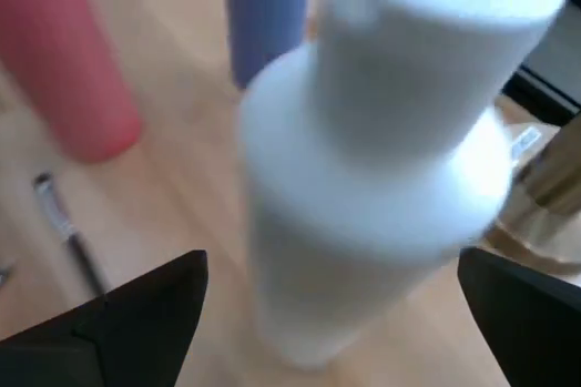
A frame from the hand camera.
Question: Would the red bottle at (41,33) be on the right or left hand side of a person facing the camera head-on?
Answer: Right.

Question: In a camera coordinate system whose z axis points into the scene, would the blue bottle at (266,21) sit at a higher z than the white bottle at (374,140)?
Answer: Yes.

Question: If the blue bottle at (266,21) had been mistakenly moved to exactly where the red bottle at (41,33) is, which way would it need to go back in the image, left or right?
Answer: Right.

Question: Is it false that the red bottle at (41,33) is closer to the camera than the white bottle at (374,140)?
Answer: Yes.

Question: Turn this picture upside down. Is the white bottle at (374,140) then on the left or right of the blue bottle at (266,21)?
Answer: Left.

